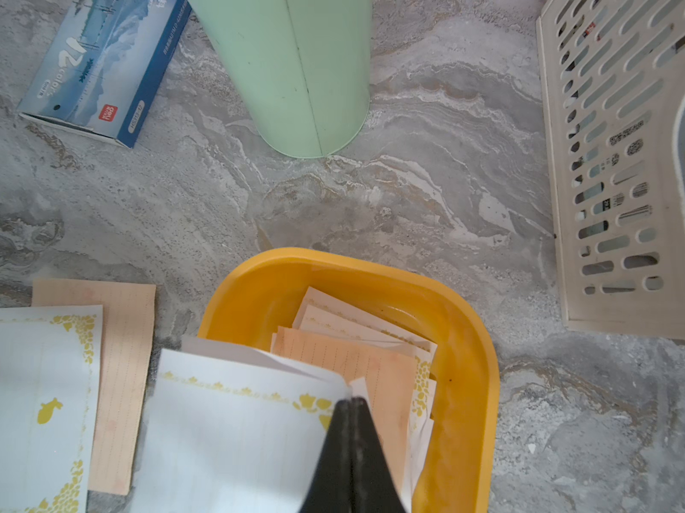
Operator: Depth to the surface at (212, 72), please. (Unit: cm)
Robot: About 27.5 cm.
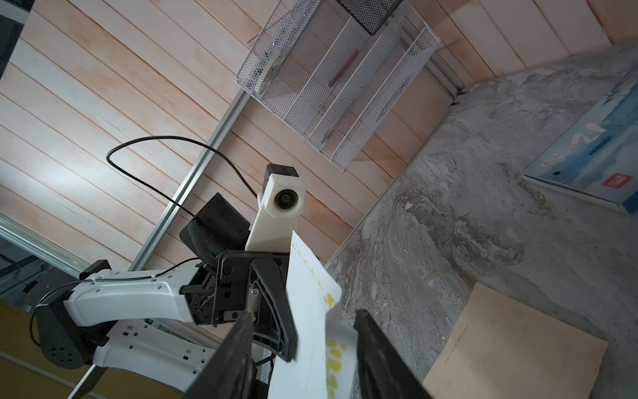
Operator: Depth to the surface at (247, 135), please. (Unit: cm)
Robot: About 59.7 cm.
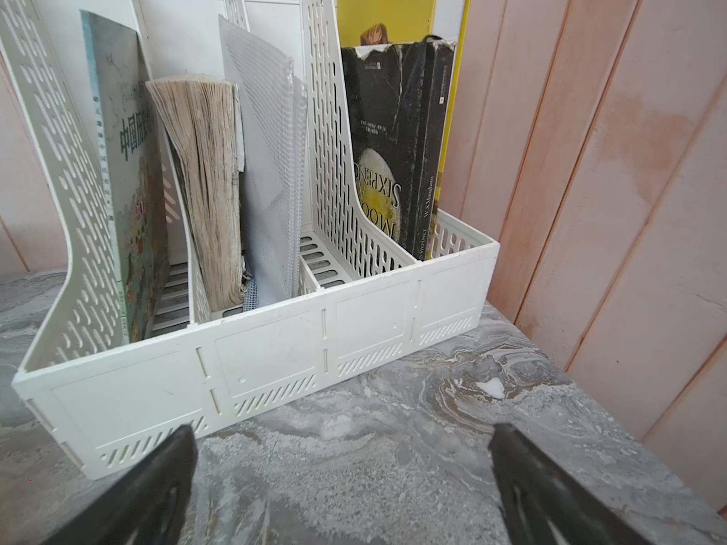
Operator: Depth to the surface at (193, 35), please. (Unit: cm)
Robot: About 28.3 cm.
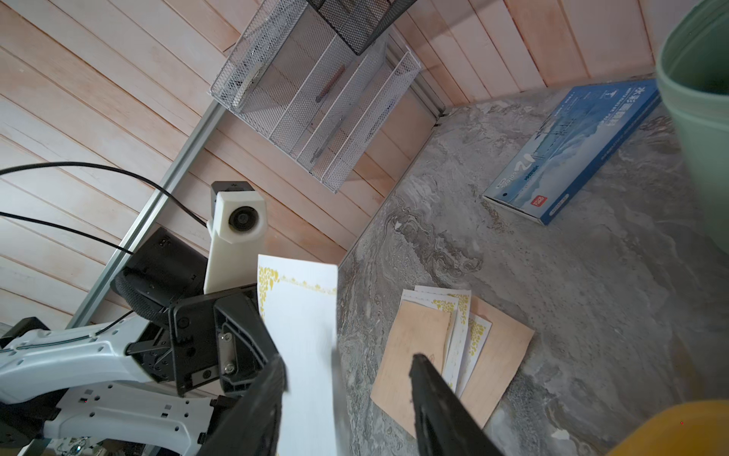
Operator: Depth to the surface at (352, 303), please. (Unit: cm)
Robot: About 55.0 cm.
